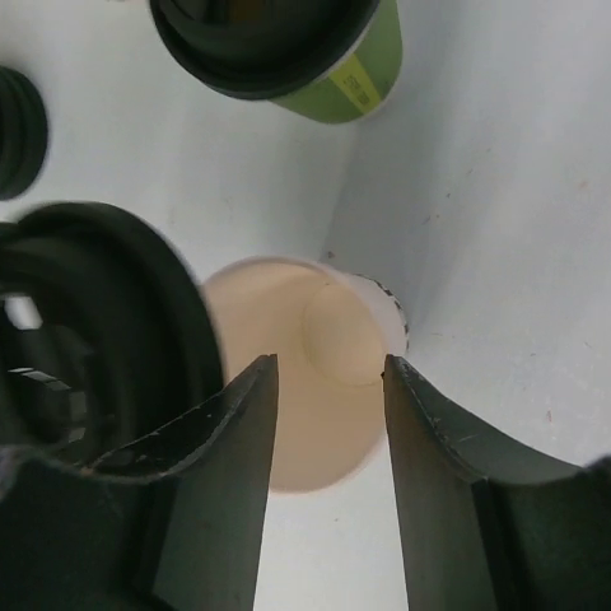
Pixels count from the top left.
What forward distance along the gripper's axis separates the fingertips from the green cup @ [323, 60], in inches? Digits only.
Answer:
3.5
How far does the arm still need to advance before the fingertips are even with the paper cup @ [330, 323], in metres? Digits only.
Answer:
0.093
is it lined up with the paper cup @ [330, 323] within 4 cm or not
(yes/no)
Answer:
No
